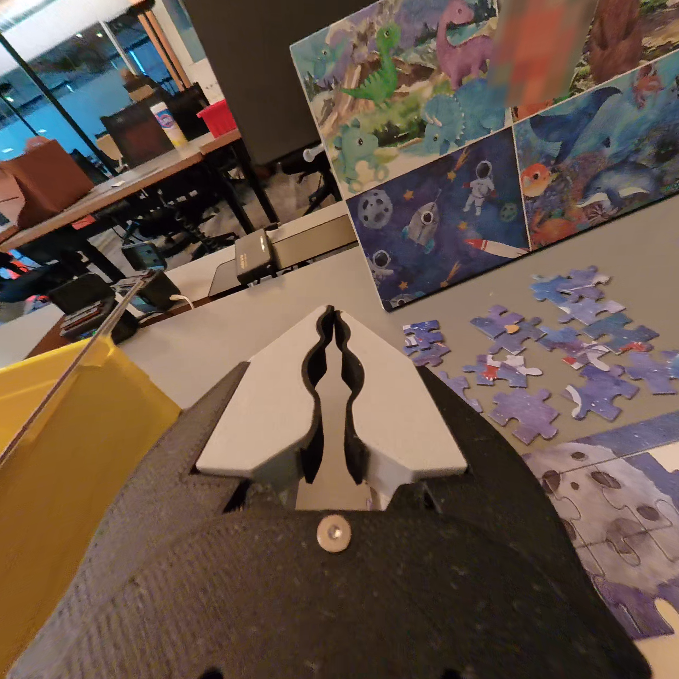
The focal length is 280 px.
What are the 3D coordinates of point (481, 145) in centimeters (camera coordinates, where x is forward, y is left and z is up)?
(24.0, -12.0, 16.3)

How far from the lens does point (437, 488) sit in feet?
0.200

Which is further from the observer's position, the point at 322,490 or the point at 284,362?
the point at 322,490

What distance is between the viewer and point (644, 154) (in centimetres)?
25.0

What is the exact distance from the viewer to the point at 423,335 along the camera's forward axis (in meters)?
0.252

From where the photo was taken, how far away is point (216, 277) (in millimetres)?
479

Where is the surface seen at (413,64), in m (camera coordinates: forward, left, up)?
(0.218, -0.057, 0.210)

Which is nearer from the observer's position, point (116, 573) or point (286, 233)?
point (116, 573)

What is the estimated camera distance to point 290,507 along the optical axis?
18.3cm

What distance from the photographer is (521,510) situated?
0.057 m

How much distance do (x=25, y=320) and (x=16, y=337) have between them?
81mm

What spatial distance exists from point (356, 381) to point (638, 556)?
0.157 meters

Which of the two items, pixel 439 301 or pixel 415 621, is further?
pixel 439 301

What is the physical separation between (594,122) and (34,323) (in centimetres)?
87.2

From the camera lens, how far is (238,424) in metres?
0.075

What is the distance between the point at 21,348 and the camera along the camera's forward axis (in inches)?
18.69

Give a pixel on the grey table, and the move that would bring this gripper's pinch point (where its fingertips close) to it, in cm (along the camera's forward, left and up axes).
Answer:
(235, 341), offset (18.9, 12.5, -1.7)

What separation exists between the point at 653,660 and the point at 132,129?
2813 millimetres

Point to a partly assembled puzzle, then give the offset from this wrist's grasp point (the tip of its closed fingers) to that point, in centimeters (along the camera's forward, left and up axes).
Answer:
(606, 514), offset (-1.1, -13.3, -10.2)
